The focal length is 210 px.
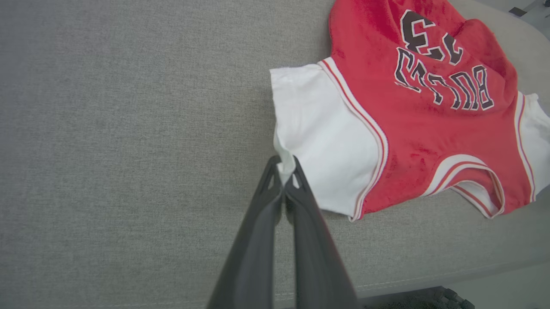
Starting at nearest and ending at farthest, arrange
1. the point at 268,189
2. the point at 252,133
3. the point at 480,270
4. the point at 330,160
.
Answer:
the point at 268,189 < the point at 330,160 < the point at 252,133 < the point at 480,270

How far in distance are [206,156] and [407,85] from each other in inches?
9.06

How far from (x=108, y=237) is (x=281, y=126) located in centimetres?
16.2

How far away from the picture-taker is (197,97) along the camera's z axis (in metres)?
0.20

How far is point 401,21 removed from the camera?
263mm

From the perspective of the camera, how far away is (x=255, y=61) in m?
0.22

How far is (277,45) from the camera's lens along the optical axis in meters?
0.23

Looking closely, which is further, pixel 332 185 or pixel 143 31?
pixel 143 31

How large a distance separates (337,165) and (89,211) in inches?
7.73

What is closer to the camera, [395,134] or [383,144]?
[383,144]

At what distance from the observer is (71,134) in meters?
0.17

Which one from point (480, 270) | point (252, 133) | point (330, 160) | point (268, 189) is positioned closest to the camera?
point (268, 189)

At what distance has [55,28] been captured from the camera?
7.43 inches

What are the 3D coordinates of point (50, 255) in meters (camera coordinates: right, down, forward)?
(-0.172, 0.084, 0.151)

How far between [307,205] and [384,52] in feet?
0.78

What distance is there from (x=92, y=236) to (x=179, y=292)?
0.08m

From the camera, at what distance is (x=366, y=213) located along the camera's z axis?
205 mm

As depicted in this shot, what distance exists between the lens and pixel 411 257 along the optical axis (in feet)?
0.70

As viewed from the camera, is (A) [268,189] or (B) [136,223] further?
(B) [136,223]

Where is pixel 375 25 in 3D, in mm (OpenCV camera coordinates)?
(125, -149, 253)

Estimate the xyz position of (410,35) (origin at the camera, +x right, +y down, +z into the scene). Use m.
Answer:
(0.175, -0.142, 0.261)

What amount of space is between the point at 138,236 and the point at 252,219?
148mm

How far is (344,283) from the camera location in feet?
0.18
